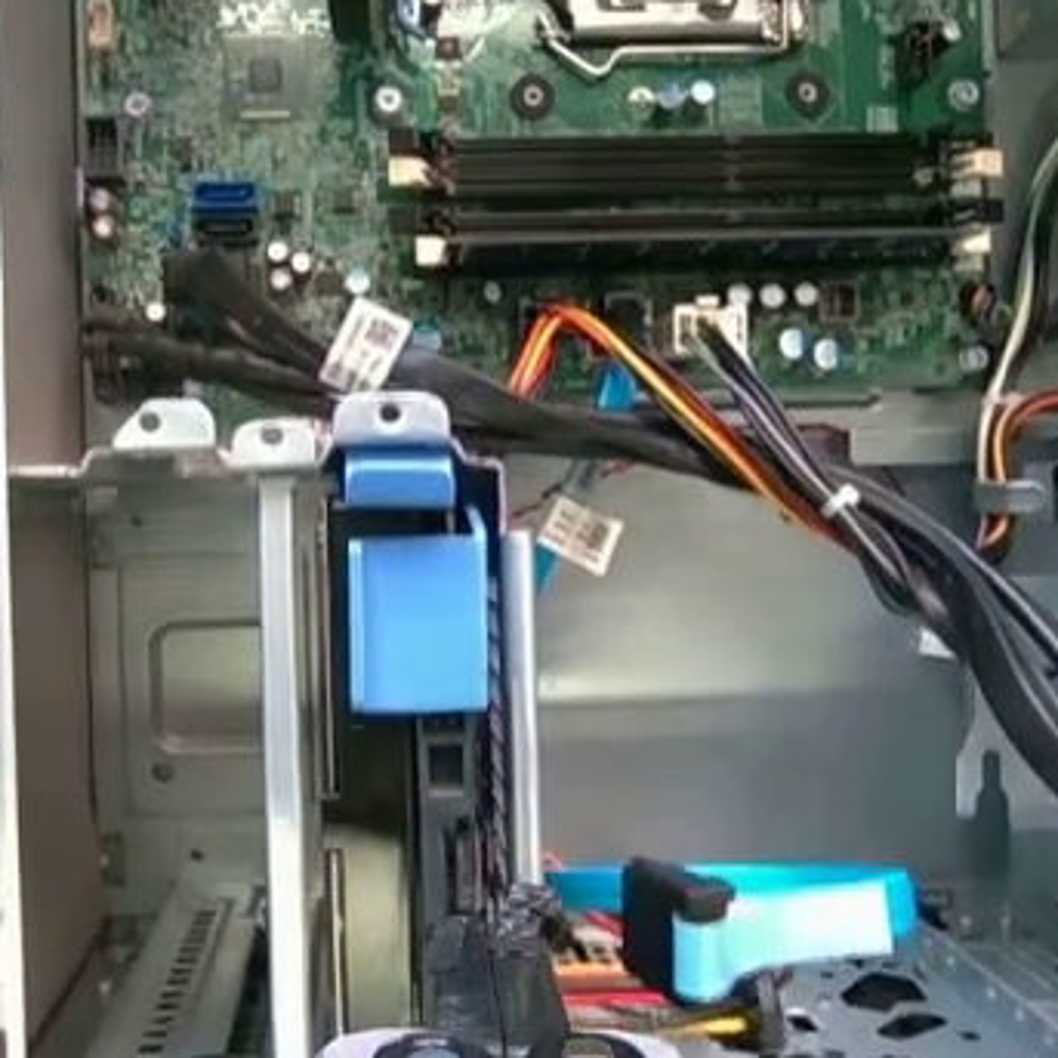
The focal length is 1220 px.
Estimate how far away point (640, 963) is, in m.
0.145
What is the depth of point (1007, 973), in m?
0.309
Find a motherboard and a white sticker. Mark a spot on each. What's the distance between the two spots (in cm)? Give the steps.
Motherboard: at (470, 32), depth ≈ 32.6 cm
White sticker: at (362, 356), depth ≈ 25.6 cm
Offset in the image plane ≈ 9.8 cm
Depth offset = 32.6 - 25.6 = 7.0 cm
Total distance = sqrt(offset in the image plane^2 + depth offset^2) = sqrt(9.8^2 + 7.0^2) = 12.0 cm
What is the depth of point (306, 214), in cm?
32.3
